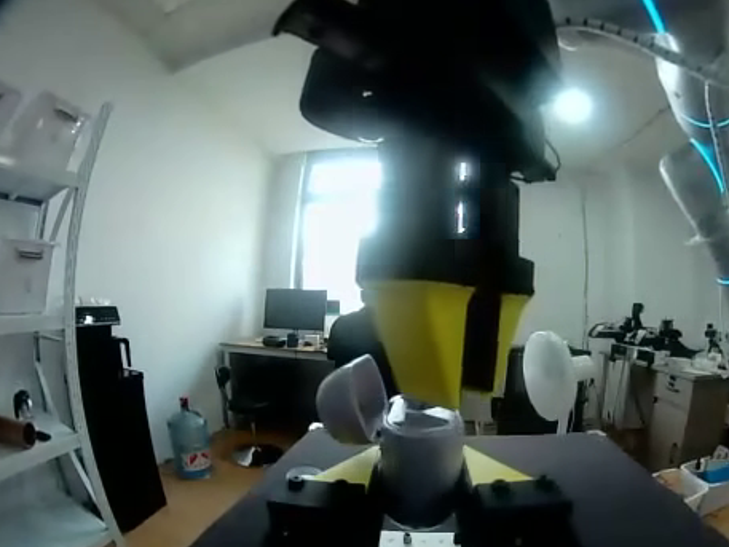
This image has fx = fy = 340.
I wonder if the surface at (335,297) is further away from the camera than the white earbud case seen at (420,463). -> Yes.
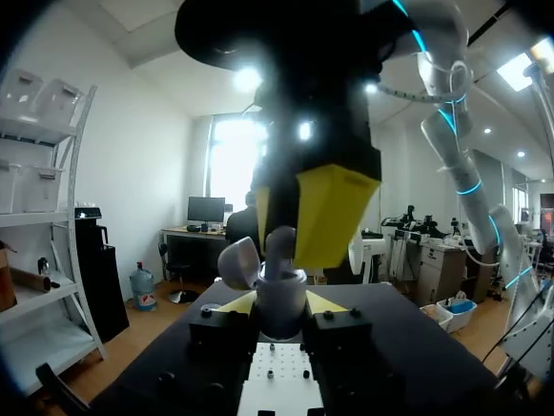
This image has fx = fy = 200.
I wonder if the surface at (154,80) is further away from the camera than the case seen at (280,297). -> Yes.
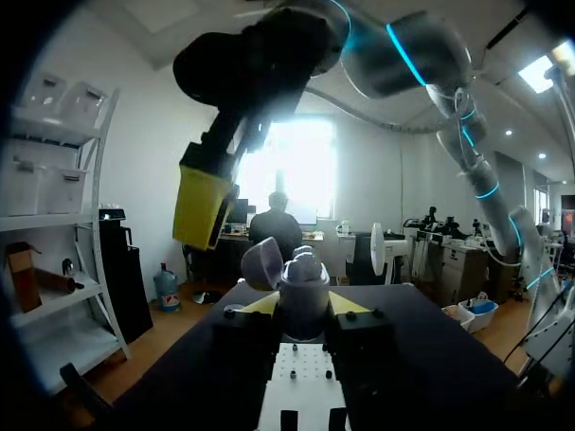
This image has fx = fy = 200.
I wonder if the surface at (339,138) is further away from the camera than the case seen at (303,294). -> Yes.
